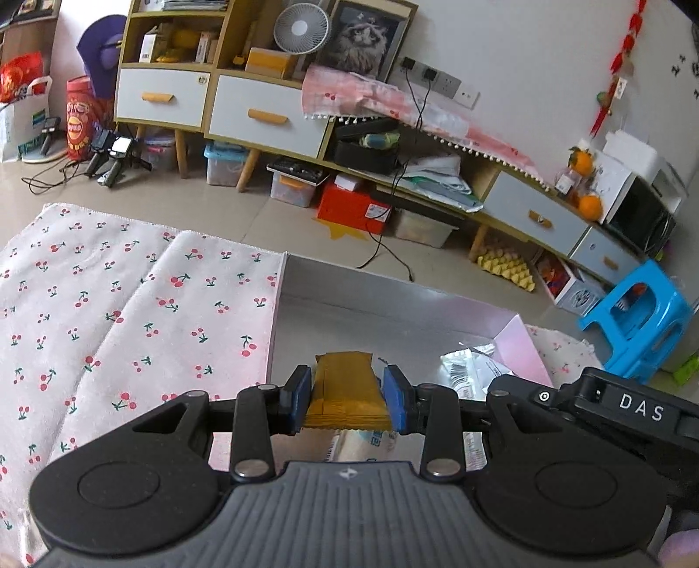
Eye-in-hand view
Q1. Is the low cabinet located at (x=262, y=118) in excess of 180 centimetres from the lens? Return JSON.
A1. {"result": false}

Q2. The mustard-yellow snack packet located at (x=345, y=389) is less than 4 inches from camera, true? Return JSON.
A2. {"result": false}

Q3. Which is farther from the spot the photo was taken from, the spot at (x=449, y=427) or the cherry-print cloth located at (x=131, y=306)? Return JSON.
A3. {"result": "cherry-print cloth located at (x=131, y=306)"}

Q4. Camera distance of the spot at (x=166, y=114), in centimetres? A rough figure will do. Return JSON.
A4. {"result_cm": 80}

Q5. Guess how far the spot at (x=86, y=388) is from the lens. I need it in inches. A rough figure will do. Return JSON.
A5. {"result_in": 6}

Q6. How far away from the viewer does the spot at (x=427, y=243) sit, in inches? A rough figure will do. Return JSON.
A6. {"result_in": 44}

